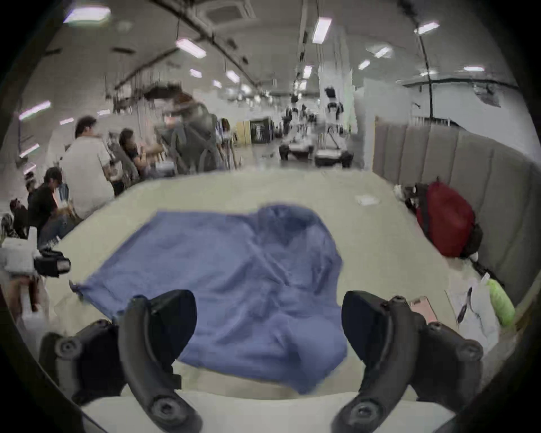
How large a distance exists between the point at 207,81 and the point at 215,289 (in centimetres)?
815.3

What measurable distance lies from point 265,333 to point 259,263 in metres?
0.143

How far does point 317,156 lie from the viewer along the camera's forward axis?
2.718 m

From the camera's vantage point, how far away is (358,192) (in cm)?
62.3

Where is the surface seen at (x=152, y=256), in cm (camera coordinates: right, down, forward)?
(-31.3, 10.4, 34.4)

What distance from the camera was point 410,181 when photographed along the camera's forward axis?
0.545m

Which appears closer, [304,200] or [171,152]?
[304,200]

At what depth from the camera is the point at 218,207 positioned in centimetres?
58.4

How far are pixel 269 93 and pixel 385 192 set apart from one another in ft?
24.410

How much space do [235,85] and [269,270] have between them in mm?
8040

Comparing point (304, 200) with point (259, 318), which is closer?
point (259, 318)

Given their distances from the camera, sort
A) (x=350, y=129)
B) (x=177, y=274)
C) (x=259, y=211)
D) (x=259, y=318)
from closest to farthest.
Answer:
(x=259, y=318), (x=177, y=274), (x=259, y=211), (x=350, y=129)

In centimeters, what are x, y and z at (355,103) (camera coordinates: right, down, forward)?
(180.3, -240.4, 254.9)

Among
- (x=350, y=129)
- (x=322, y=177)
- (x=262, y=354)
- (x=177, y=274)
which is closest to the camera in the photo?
(x=262, y=354)

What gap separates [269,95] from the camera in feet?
19.006

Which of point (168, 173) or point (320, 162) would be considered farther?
point (320, 162)

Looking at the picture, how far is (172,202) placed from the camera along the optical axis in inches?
26.63

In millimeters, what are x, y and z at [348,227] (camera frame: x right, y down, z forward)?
(220, 30, 421)

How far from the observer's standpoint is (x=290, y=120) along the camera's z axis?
3.227m

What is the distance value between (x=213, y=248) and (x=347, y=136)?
3.447 metres

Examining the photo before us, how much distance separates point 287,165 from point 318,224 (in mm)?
3009

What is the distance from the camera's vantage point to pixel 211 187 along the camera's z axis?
2.619 ft

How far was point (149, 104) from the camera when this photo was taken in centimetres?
453.7
